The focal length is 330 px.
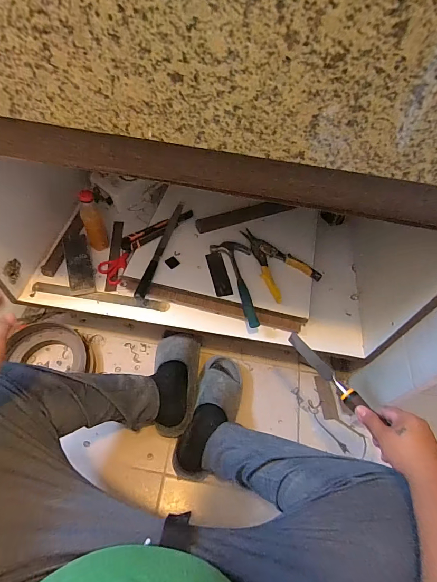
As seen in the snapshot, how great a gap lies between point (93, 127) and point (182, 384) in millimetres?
570

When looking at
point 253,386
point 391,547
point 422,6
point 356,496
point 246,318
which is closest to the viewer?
point 422,6

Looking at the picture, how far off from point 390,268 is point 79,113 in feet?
2.562

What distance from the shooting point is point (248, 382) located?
89.0 cm

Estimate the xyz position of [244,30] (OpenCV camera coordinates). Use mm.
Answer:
(22, -217, 271)

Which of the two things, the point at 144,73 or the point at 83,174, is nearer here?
the point at 144,73

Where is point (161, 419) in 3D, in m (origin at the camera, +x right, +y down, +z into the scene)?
(-0.131, 0.294, 0.745)

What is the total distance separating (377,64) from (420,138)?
0.089 metres

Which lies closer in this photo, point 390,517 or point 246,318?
point 390,517

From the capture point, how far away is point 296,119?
32.3 centimetres

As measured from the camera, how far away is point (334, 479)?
0.503m

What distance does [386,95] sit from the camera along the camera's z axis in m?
0.294

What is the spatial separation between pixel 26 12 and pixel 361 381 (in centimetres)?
88.1

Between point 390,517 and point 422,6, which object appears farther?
point 390,517

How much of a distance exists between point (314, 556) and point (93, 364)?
2.156 ft

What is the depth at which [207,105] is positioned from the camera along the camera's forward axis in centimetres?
32.5

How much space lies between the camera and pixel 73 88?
13.07 inches

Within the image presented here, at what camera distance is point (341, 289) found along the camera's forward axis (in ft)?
2.933

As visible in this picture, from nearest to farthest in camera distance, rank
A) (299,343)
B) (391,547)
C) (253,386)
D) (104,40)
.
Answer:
(104,40) < (391,547) < (299,343) < (253,386)

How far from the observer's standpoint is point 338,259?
3.053ft

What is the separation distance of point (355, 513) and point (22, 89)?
0.664 m

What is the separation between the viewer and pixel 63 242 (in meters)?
0.867

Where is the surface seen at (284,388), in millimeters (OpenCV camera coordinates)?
(176, 262, 873)
